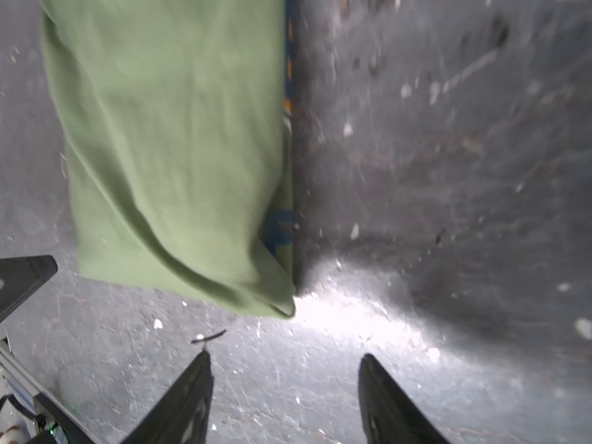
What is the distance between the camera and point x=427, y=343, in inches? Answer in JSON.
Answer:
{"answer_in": 4.5}
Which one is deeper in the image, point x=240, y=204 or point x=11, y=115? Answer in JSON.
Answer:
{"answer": "point x=11, y=115"}
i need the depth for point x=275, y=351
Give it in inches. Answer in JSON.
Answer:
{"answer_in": 6.2}
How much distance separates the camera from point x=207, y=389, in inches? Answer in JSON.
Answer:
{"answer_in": 3.4}
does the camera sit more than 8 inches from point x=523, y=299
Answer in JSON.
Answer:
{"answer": false}
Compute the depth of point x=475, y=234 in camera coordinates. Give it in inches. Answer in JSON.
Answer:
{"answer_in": 4.0}
